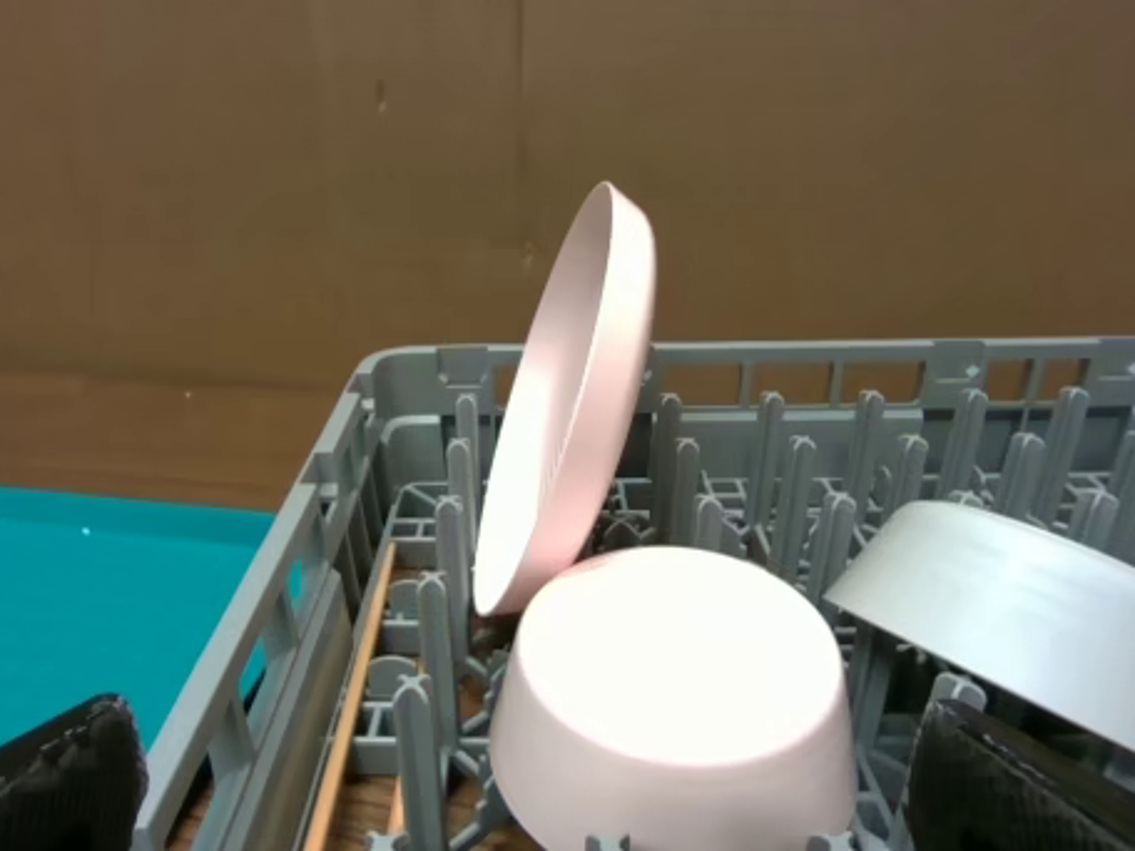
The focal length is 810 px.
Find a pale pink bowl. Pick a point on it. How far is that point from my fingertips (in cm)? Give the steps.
Where the fingertips would meet: pixel (521, 741), depth: about 9.5 cm
Pale pink bowl: pixel (670, 720), depth: about 21.8 cm
Forward = object depth - fingertip depth = 21.8 - 9.5 = 12.3 cm
Right of the fingertips: about 4.0 cm
Down from the fingertips: about 4.0 cm
Distance = sqrt(forward^2 + right^2 + down^2) = sqrt(12.3^2 + 4.0^2 + 4.0^2) = 13.5 cm
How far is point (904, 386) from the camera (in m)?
0.471
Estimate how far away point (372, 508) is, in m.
0.428
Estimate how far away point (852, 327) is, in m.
0.564
